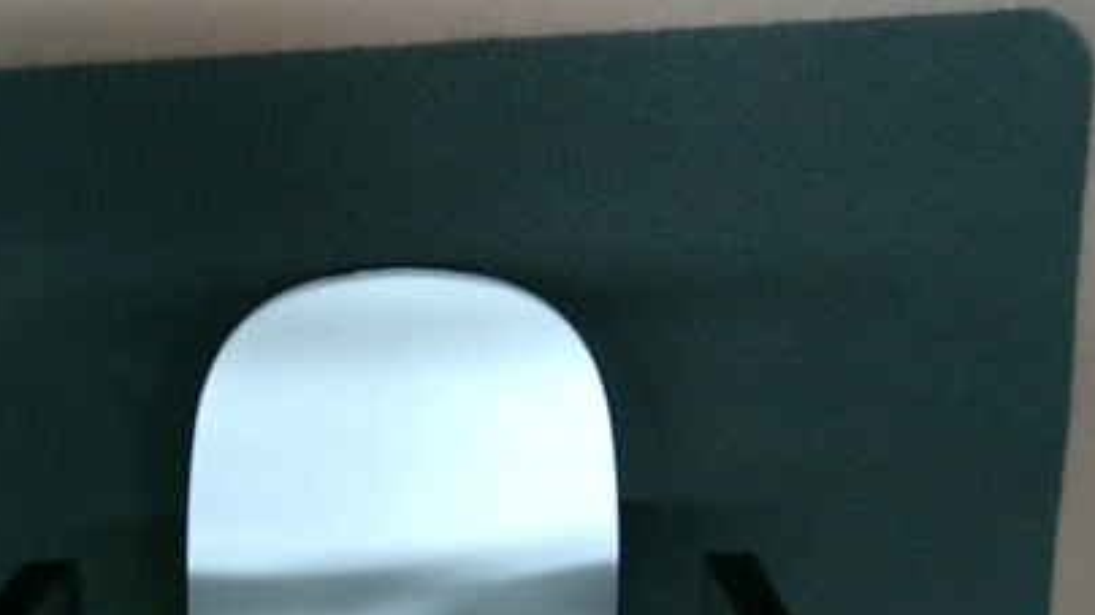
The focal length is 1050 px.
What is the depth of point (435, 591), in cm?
14.7
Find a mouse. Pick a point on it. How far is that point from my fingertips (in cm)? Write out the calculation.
Where the fingertips would meet: pixel (397, 576), depth ≈ 16.4 cm
Mouse: pixel (402, 562), depth ≈ 14.6 cm
Forward = object depth − fingertip depth = 14.6 − 16.4 = -1.8 cm
Right of the fingertips ≈ 0.2 cm
Down from the fingertips ≈ -0.9 cm
Total distance = √(forward² + right² + down²) = √((-1.8)² + 0.2² + (-0.9)²) = 2.0 cm
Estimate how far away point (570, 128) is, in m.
0.15
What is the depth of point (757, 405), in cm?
15.8
